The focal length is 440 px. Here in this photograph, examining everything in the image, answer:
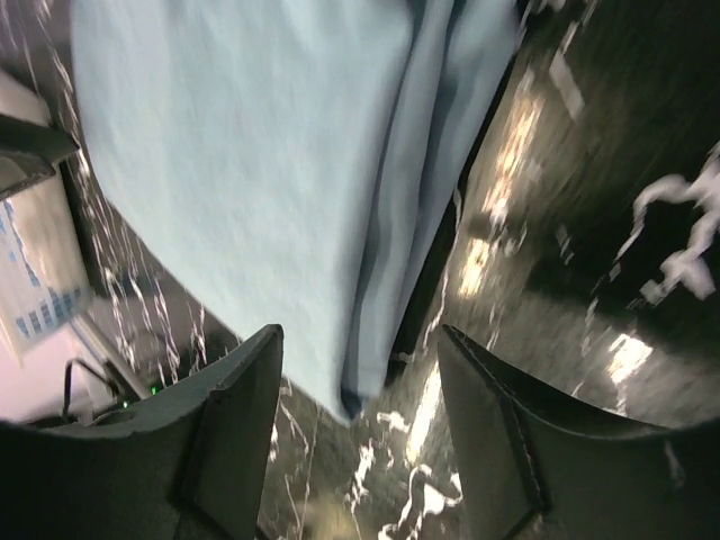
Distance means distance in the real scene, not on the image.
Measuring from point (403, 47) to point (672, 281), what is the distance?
0.338ft

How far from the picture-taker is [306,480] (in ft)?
1.112

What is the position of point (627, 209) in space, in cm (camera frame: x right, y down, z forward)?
(7.6, -1.9, 12.6)

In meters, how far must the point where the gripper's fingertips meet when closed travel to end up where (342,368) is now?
0.055

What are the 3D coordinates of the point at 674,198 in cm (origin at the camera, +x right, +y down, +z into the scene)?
(8.4, -2.1, 11.8)

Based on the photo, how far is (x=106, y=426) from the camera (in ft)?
0.212

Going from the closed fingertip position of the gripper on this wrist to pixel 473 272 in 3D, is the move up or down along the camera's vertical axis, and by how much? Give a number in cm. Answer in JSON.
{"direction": "up", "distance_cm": 2.0}

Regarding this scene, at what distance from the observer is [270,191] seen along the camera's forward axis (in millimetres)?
187

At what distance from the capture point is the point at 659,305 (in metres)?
0.129

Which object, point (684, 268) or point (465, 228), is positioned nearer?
point (684, 268)

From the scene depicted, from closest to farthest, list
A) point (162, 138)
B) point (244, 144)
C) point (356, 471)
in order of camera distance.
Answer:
point (244, 144)
point (162, 138)
point (356, 471)

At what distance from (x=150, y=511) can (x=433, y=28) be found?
133 mm

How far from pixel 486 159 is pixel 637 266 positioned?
0.189 ft

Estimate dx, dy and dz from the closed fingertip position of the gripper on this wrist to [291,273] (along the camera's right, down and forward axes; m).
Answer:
(-0.031, -0.020, 0.048)

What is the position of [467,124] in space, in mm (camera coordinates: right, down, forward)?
(35, -51, 148)

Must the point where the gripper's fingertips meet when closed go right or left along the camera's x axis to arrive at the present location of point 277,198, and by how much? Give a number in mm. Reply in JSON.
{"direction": "left", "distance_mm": 35}

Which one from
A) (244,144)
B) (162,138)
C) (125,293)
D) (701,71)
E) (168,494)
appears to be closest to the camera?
(168,494)

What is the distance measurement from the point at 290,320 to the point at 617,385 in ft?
0.447

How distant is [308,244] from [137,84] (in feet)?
0.466

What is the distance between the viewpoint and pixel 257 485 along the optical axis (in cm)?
11.3

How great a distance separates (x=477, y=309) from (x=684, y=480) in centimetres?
13.5

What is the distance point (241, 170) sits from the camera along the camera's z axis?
19.5 centimetres

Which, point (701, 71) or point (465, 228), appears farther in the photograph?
point (465, 228)

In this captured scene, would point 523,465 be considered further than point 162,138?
No

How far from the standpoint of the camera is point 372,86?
0.132 metres

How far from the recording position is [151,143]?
24.4 cm

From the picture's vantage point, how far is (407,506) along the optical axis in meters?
0.256
